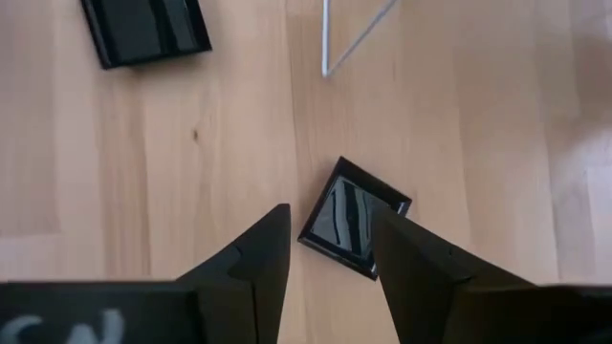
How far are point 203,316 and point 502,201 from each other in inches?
11.46

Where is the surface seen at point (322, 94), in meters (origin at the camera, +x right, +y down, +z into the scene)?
(0.012, -0.058, 0.230)

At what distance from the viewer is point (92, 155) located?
18.4 centimetres

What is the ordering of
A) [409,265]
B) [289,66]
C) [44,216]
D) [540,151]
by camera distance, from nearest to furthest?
[409,265]
[44,216]
[289,66]
[540,151]

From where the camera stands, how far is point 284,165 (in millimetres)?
215

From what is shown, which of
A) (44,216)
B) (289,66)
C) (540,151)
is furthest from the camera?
(540,151)

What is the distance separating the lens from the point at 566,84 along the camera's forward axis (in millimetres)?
297

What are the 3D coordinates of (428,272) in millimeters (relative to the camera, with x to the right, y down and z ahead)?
(26, 22, 67)

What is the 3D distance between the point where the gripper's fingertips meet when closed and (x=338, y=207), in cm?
10.1

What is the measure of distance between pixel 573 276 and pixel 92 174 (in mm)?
391

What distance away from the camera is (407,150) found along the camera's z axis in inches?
9.62

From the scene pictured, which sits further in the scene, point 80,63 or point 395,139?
point 395,139

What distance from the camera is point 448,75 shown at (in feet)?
0.86

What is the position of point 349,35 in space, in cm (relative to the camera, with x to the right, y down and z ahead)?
(3.4, -10.6, 24.0)

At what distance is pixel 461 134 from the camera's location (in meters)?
0.26

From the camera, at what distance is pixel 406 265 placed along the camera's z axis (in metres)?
0.08

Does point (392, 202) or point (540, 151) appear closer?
point (392, 202)

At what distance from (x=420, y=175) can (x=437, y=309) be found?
0.19 metres

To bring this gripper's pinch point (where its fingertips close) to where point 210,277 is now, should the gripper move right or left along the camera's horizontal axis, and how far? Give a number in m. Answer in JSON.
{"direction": "left", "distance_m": 0.029}

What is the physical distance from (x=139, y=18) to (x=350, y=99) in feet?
0.49

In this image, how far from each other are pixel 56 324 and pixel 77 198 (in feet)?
0.59

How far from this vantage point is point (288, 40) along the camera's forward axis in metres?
0.23

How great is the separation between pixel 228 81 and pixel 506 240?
25.8cm

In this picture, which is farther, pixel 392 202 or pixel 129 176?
pixel 392 202

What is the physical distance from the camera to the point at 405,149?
0.24 m

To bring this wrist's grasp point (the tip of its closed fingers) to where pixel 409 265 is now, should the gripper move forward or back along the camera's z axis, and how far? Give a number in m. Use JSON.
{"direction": "back", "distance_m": 0.034}

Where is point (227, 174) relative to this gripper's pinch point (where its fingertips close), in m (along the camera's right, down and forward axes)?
(-0.062, -0.017, 0.095)
